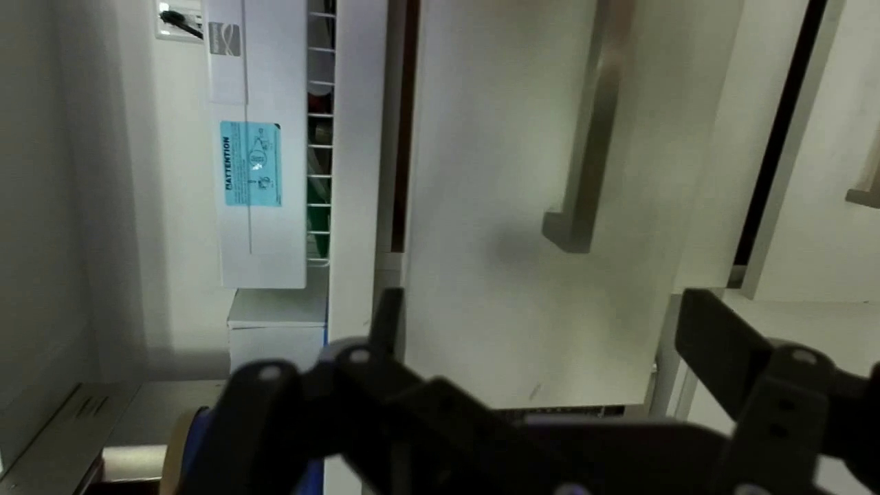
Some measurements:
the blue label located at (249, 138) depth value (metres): 0.55
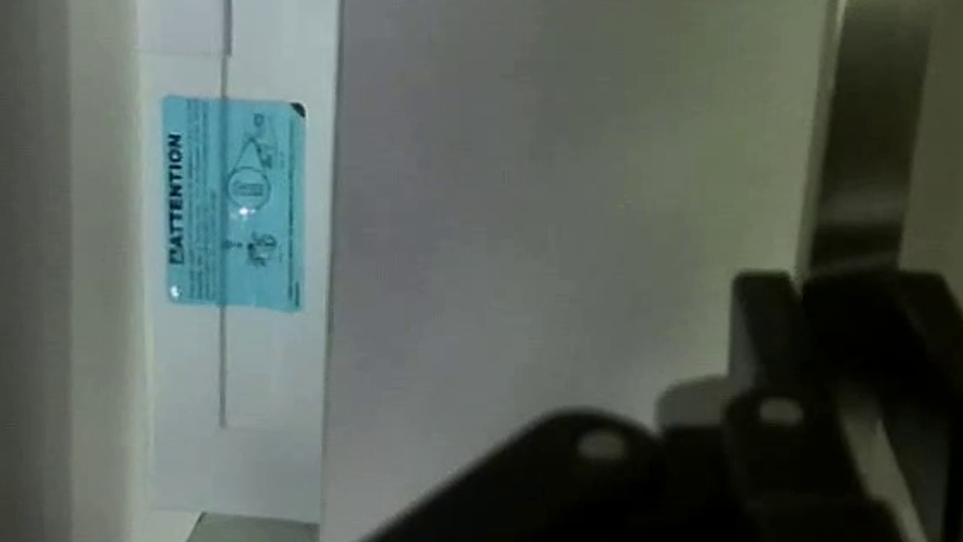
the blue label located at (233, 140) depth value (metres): 0.54
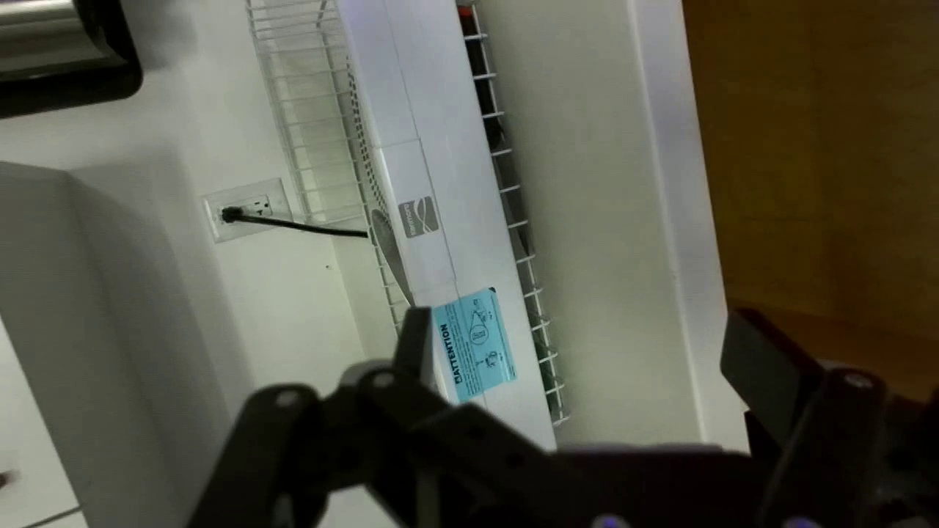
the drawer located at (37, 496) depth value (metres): 0.51
